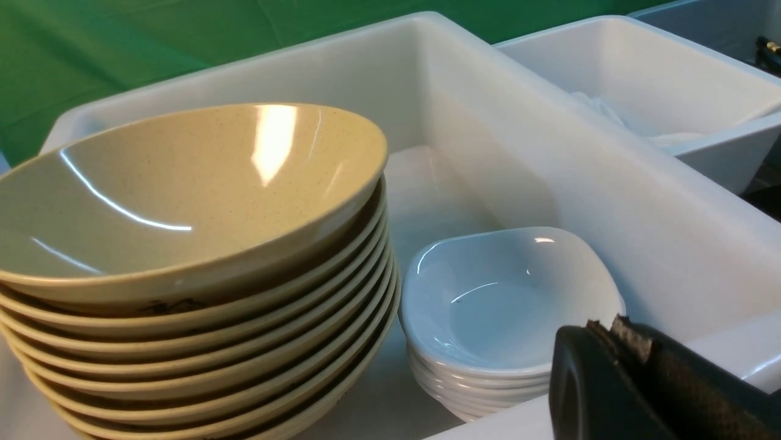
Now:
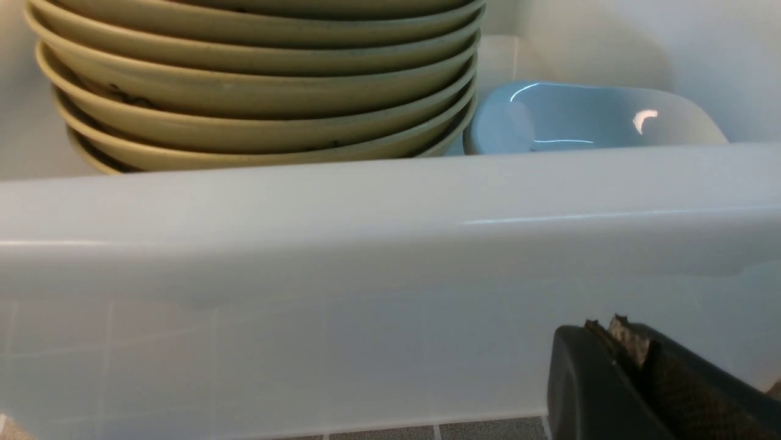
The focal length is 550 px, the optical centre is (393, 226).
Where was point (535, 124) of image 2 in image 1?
[452, 281]
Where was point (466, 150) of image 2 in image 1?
[403, 330]
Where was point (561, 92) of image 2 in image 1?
[466, 248]
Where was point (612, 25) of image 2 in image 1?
[499, 148]
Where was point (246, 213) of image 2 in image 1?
out of view
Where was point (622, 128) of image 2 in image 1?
[522, 265]
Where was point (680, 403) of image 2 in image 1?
on the gripper
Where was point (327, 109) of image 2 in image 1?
[280, 378]
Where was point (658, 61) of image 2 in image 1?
[540, 183]
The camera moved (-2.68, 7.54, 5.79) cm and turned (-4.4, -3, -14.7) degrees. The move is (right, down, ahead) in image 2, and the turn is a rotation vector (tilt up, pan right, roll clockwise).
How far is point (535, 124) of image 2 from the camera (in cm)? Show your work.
Match in image 1: (452, 281)
Lens distortion: small
With the camera's turn undone = (452, 281) rotated by (4.4, 3, 14.7) degrees = (470, 256)
Disparity in y = 256 - 124 = 132 px
Pixels from centre = 256 - 226 = 30 px
Depth = (focal length * move down - pixels from centre * move ahead) / disparity = (550 * 7.54 - 30 * 5.79) / 132 = (4147 - 173.7) / 132 = 3973.3 / 132 = 30.1 cm
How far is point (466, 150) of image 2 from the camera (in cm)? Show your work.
Match in image 1: (403, 330)
Lens distortion: small
With the camera's turn undone = (403, 330) rotated by (4.4, 3, 14.7) degrees = (410, 290)
Disparity in y = 290 - 150 = 140 px
Pixels from centre = 290 - 226 = 64 px
Depth = (focal length * move down - pixels from centre * move ahead) / disparity = (550 * 7.54 - 64 * 5.79) / 140 = (4147 - 370.56) / 140 = 3776.44 / 140 = 27.0 cm
